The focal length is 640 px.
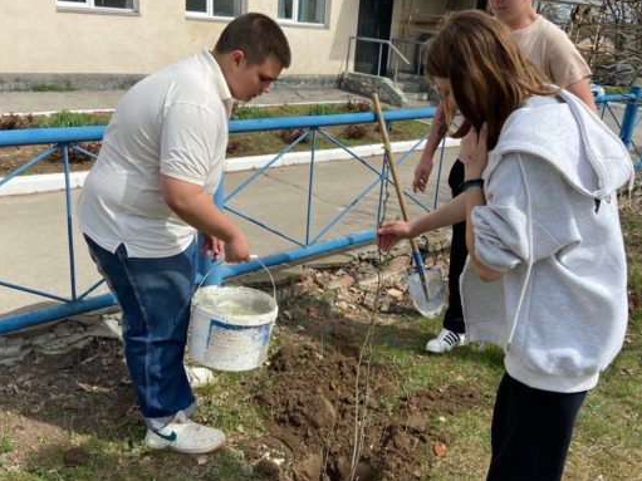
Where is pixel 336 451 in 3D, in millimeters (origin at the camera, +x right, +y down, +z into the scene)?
(63, 872, 2649)

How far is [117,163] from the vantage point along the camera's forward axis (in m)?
2.14

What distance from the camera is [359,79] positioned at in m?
13.2

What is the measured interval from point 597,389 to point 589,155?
2057 mm

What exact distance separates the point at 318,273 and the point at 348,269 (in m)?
0.22

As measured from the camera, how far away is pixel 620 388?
3.07 metres

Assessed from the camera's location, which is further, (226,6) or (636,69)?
(226,6)

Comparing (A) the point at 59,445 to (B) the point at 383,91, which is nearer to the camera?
(A) the point at 59,445

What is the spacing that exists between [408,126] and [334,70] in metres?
4.53

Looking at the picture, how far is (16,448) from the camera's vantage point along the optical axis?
2.42 metres

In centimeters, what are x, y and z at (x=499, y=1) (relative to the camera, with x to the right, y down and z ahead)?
(75, -100, 266)

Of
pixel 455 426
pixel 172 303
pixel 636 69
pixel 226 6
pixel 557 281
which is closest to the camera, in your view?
pixel 557 281

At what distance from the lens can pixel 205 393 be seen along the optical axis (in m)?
2.83

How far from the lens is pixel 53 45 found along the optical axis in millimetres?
10129

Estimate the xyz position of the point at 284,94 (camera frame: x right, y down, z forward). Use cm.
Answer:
(-67, -270, 1198)

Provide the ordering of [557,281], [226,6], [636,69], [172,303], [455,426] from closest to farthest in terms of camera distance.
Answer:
[557,281] < [172,303] < [455,426] < [636,69] < [226,6]

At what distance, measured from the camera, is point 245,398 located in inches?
112

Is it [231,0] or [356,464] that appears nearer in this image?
[356,464]

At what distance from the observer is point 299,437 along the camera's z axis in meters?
2.65

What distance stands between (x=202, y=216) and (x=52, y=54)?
939 centimetres

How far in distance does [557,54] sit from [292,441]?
6.33ft

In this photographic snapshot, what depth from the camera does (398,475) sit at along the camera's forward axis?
2.45 m

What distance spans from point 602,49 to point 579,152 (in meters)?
5.27
